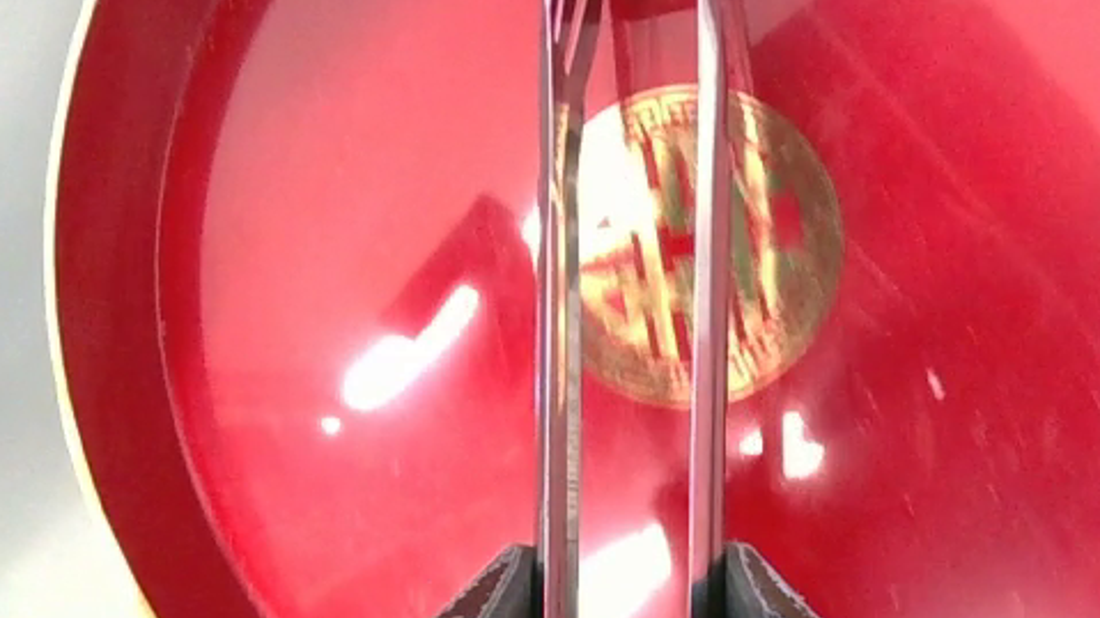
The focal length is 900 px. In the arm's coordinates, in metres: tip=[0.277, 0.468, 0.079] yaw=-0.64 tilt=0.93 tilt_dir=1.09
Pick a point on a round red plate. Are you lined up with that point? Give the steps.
Round red plate: pixel (1057, 426)
Where the gripper would land if lowered vertically: (684, 544)
Offset right in the picture ~ 0.079 m
Offset up in the picture ~ 0.026 m
Picture right, in the arm's axes = (cos(yaw), sin(yaw)) = (cos(-0.64), sin(-0.64)) = (0.802, -0.597)
Picture up, in the arm's axes = (-sin(yaw), cos(yaw)) = (0.597, 0.802)
Move = offset right * picture right + offset up * picture up = 0.079 * (0.802, -0.597) + 0.026 * (0.597, 0.802) = (0.079, -0.026) m
New position = tip + move = (0.277, 0.468) + (0.079, -0.026) = (0.356, 0.442) m
Distance to move = sqrt(0.079**2 + (-0.026)**2) = 0.083 m
Lined up (within 0.02 m)? 0.083 >= 0.02, so no
